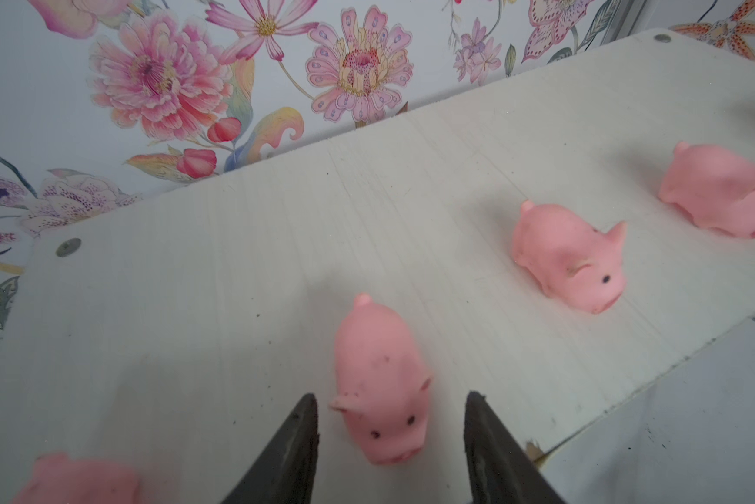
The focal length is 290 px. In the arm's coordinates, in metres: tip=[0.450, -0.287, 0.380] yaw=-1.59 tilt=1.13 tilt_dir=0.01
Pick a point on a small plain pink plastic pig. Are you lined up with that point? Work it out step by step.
Small plain pink plastic pig: at (571, 256)
Going straight down, the gripper lands at: (392, 422)
Offset right in the picture ≈ 0.072 m
Offset up in the picture ≈ 0.047 m
Picture right, in the arm's axes = (cos(yaw), sin(yaw)) = (cos(-1.59), sin(-1.59)) = (-0.019, -1.000)
Picture up, in the arm's axes = (-sin(yaw), cos(yaw)) = (1.000, -0.019)
Move = offset right × picture right + offset up × picture up = 0.072 × (-0.019, -1.000) + 0.047 × (1.000, -0.019) = (0.046, -0.073) m
Goal = tip + move = (0.450, -0.287) + (0.046, -0.073) = (0.496, -0.360) m
Length of the move = √(0.046² + (-0.073)²) = 0.086 m
Lined up (within 0.02 m)? 0.086 ≥ 0.02, so no
